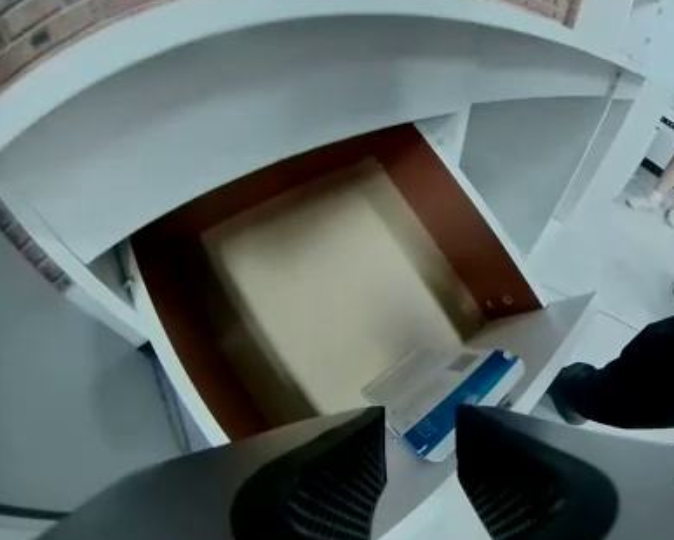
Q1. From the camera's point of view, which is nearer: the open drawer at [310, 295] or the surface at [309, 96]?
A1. The surface at [309, 96] is nearer the lens.

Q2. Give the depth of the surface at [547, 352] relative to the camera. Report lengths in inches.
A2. That's 5.8 in.

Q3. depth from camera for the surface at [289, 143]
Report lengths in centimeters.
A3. The surface at [289, 143] sits about 16.2 cm away.

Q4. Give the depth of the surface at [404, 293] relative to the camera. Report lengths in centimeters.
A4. 30.5 cm.

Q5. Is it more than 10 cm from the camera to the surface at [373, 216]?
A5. Yes

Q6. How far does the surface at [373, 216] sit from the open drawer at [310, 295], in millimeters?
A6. I'd say 125 mm.

